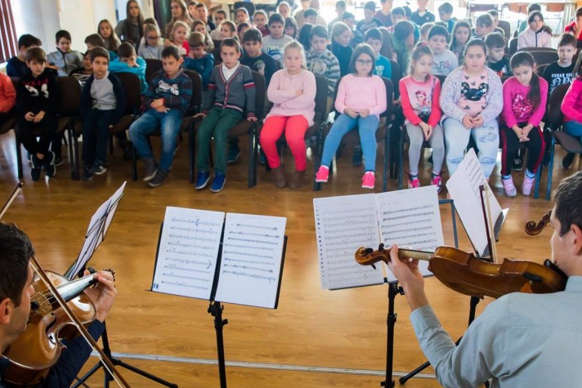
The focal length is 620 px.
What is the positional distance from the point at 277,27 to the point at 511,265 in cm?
523

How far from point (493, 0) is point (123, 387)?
41.8 feet

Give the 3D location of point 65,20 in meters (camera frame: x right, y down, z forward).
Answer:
(-2.93, -2.25, 8.27)

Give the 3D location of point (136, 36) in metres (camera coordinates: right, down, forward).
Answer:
(-1.94, -1.97, 7.98)

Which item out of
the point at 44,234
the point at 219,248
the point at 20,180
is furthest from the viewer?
the point at 20,180

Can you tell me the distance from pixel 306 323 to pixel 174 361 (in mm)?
676

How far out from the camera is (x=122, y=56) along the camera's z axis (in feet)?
18.7

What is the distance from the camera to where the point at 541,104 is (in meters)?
4.52

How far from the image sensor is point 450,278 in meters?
1.70

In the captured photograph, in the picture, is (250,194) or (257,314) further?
(250,194)

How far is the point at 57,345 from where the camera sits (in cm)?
171

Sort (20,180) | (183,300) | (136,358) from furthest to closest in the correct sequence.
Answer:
(20,180), (183,300), (136,358)

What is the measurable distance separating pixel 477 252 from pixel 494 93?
2.76 meters

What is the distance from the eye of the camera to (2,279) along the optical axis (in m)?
1.15

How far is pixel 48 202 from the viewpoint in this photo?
180 inches

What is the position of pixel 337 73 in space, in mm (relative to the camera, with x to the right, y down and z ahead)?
(410, -1060, 5554)

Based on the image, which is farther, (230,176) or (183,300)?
(230,176)

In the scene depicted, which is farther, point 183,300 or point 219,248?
point 183,300

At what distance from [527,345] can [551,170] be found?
365 centimetres

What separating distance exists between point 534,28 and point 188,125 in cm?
406

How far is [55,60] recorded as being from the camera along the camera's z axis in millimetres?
6126

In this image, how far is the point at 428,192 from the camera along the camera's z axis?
2.07 metres

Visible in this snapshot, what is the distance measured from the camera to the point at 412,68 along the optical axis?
4835 millimetres
